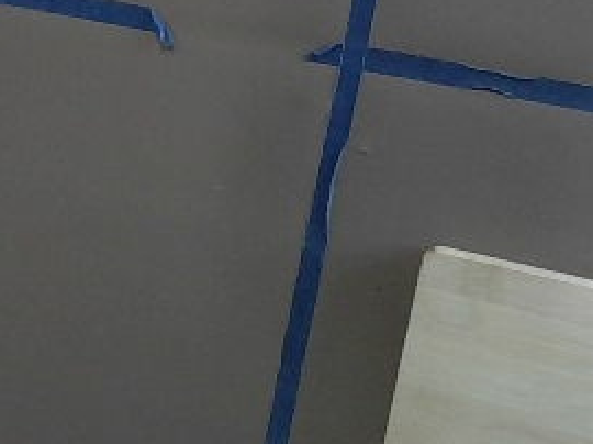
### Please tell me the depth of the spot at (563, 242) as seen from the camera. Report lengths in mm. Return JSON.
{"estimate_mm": 395}

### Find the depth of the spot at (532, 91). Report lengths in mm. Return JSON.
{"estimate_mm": 395}

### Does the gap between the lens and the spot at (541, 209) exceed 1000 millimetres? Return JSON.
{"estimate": false}

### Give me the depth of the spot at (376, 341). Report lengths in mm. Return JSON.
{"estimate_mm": 417}

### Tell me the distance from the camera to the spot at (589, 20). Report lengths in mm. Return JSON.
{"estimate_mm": 387}

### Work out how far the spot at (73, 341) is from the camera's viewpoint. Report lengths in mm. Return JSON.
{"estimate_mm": 452}

